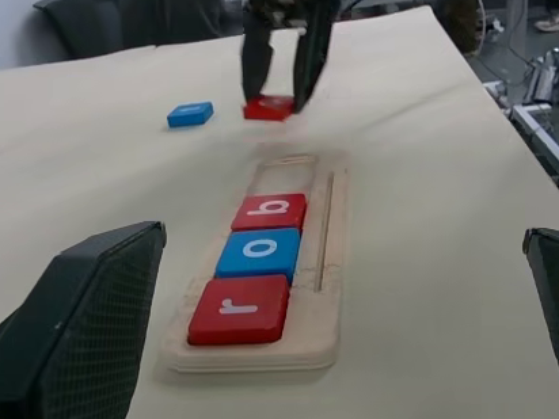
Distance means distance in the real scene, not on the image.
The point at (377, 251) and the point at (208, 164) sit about 0.168 metres from each other.
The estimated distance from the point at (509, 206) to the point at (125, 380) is 0.229 metres.
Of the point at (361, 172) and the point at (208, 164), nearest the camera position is the point at (361, 172).
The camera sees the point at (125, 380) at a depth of 0.082 metres.
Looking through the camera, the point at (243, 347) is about 0.195 metres away.
